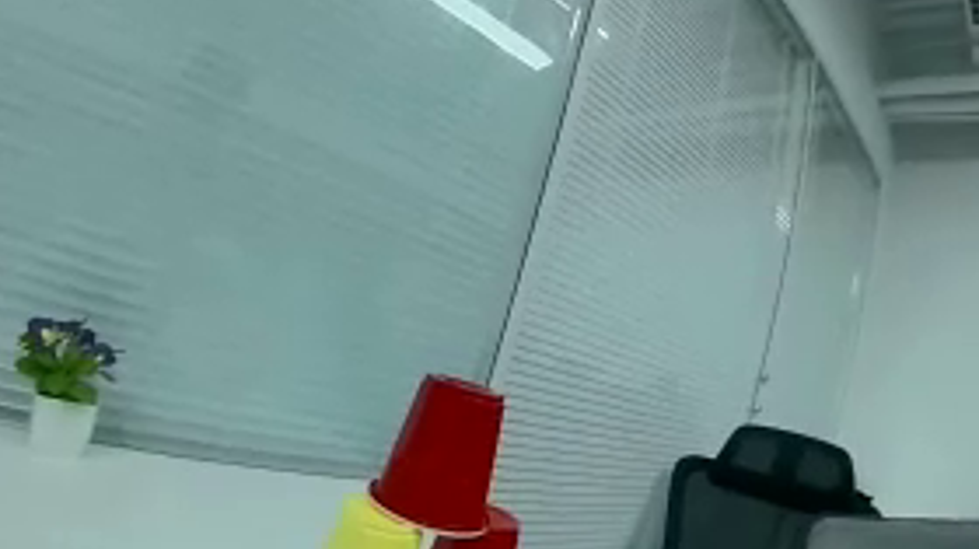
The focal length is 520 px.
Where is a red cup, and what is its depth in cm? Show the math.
Location: (435, 480)
Opposite edges: (400, 436), (491, 473)
Size in the image = sqrt((491 - 400)^2 + (473 - 436)^2) = 98 px
Actual size ≈ 5.5 cm
Depth = focal length * actual size / size in the image = 520 * 5.5 / 98 = 29.2 cm
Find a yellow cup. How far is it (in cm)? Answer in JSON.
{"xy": [372, 536], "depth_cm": 25.5}
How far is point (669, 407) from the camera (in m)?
1.26
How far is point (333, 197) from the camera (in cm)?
72.4
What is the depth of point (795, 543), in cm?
104.3
